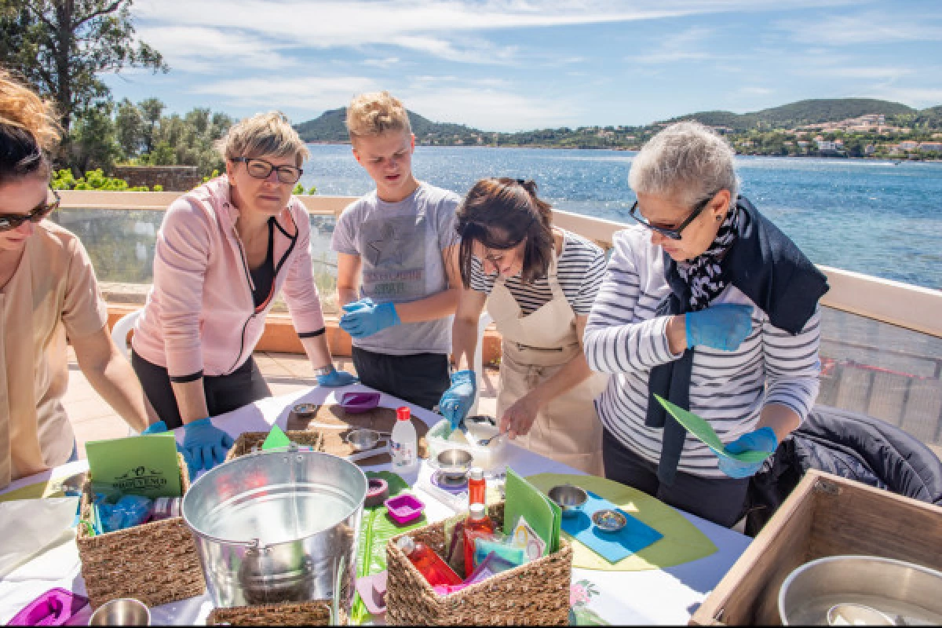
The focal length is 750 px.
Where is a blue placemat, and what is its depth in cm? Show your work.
Position in the image: (608, 539)
Opposite edges: (562, 518), (651, 543)
Size in pixels = √((651 − 562)² + (543 − 518)²) = 92 px
True size ≈ 17.2 cm
Distance = focal length × true size / size in pixels = 750 × 17.2 / 92 = 140.2 cm
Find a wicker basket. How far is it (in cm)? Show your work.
Position in the image: (140, 557)
Opposite edges: (79, 553), (198, 563)
Size in pixels = √((198 − 79)² + (563 − 553)²) = 119 px
True size ≈ 18.6 cm
Distance = focal length × true size / size in pixels = 750 × 18.6 / 119 = 117.2 cm
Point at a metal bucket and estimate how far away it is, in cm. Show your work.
Position in the image: (277, 527)
Opposite edges: (194, 538), (359, 515)
Size in pixels = √((359 − 194)² + (538 − 515)²) = 167 px
True size ≈ 25.4 cm
Distance = focal length × true size / size in pixels = 750 × 25.4 / 167 = 114.1 cm
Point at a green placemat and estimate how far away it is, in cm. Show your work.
Position in the image: (641, 509)
Opposite edges: (528, 477), (703, 556)
Size in pixels = √((703 − 528)² + (556 − 477)²) = 192 px
True size ≈ 36.5 cm
Distance = focal length × true size / size in pixels = 750 × 36.5 / 192 = 142.6 cm
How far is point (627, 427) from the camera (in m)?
1.76
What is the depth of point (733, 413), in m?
1.60
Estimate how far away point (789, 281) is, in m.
1.44
